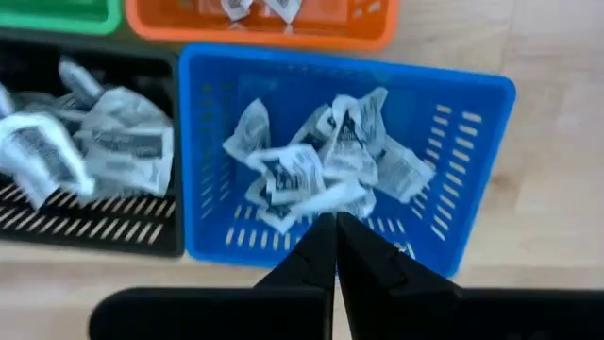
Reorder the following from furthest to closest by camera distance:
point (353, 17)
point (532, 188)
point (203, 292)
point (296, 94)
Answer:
point (532, 188) > point (296, 94) > point (353, 17) > point (203, 292)

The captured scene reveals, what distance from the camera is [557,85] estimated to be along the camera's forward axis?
19.1cm

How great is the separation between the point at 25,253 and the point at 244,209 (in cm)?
17.9

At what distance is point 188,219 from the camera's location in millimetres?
159

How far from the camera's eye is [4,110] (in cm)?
15.1

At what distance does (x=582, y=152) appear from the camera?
0.206 m

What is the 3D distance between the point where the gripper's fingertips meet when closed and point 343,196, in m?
0.082

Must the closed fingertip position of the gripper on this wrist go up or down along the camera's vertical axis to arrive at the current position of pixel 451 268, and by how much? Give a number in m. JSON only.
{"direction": "down", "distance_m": 0.035}

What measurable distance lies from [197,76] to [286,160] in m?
0.066

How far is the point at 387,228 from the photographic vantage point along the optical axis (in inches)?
8.12

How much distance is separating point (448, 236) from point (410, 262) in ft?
0.399

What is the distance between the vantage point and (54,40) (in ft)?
0.436

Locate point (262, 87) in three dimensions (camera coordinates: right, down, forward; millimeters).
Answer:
(-25, -52, 189)

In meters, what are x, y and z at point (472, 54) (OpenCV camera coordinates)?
(0.103, -0.071, 0.185)

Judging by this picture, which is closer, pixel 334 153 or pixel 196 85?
pixel 196 85

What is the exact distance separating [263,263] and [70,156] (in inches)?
4.59

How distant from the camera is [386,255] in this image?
70 millimetres

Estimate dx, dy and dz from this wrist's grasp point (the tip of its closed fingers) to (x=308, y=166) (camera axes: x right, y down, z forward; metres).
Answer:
(-0.008, -0.021, 0.076)

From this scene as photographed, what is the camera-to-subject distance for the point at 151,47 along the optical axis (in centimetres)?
13.4

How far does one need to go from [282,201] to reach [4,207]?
170 millimetres

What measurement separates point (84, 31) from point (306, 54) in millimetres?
95

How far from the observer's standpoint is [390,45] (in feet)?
0.602

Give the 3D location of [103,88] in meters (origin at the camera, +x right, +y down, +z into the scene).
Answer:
(-0.114, -0.047, 0.172)

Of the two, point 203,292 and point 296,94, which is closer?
point 203,292

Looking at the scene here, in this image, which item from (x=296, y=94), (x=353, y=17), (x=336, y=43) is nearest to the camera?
(x=336, y=43)

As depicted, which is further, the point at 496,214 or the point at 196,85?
the point at 496,214

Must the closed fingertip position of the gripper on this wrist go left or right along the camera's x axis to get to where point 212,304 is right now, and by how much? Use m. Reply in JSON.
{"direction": "left", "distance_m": 0.021}
